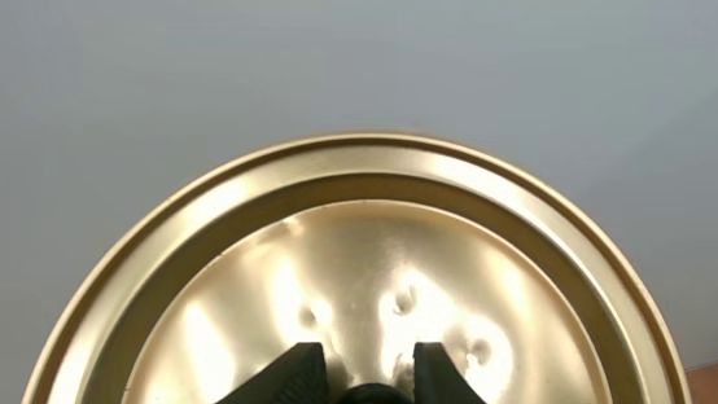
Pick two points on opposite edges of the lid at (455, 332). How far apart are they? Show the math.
Physical size: about 15.6 cm
Edge pixels: (74, 297), (676, 353)
Size in pixels = sqrt((676 - 74)^2 + (353 - 297)^2) = 605 px
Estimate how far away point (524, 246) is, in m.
0.147
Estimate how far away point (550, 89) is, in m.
0.358
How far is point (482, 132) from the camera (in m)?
0.358
